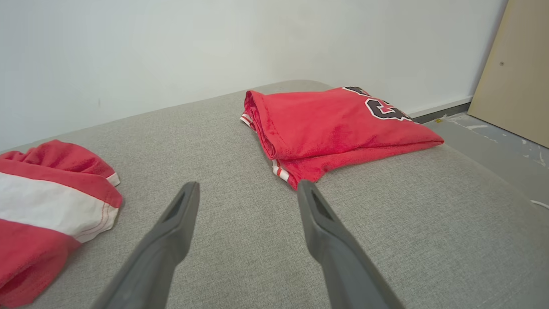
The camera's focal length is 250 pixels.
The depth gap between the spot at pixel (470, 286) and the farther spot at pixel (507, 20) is 69.3 cm.
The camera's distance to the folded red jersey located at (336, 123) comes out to 28.2 cm.
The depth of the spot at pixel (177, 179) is 25.7 cm.
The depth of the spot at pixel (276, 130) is 27.3 cm.
